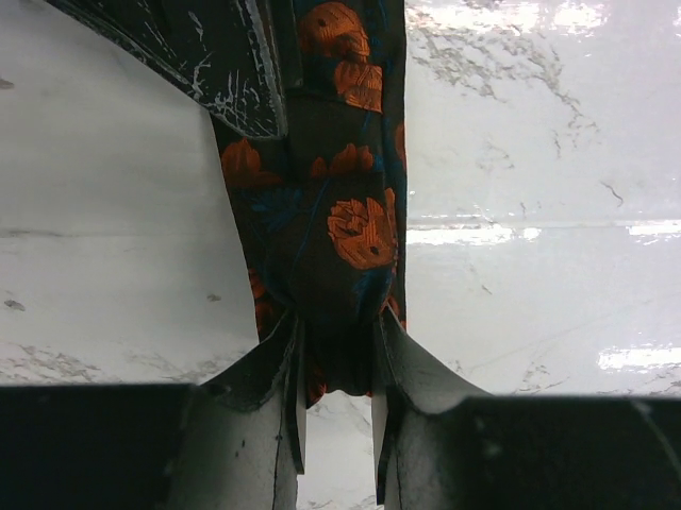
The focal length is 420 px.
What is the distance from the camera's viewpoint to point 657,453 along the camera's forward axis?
3.2 centimetres

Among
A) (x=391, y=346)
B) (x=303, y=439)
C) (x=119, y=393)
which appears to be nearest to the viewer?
(x=119, y=393)

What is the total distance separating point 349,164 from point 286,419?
0.080m

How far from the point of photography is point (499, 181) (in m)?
0.158

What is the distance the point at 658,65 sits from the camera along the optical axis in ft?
0.479

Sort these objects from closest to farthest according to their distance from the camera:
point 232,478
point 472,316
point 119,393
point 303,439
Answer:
point 119,393
point 232,478
point 303,439
point 472,316

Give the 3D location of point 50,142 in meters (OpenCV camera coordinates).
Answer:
(-0.104, -0.040, 0.145)

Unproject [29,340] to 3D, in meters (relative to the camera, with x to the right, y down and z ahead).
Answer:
(-0.131, 0.035, 0.171)

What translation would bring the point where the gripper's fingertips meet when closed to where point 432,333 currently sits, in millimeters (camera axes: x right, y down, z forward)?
(38, 14, 29)

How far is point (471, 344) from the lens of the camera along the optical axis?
0.182 metres

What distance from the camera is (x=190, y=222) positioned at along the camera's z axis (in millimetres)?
157

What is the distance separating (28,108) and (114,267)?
0.201 ft

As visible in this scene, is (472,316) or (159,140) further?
(472,316)

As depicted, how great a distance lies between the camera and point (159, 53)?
0.326 feet

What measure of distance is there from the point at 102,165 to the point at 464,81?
0.431ft

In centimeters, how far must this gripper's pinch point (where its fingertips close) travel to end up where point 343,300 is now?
3.2

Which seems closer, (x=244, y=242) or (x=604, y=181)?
(x=244, y=242)

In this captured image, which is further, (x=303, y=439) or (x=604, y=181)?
(x=604, y=181)

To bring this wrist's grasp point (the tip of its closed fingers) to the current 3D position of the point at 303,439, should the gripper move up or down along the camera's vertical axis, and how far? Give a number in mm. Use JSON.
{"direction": "down", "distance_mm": 35}

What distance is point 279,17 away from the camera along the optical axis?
0.119 metres

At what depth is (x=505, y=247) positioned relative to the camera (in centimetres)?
16.7

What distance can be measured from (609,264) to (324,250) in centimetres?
12.6

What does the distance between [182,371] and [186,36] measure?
0.441ft

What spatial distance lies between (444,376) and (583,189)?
0.384ft

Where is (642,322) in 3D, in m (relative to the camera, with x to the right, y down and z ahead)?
(0.130, 0.029, 0.182)

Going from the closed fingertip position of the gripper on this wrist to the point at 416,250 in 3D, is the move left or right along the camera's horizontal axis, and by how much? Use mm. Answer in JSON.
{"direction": "right", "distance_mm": 29}

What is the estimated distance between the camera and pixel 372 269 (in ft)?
0.386
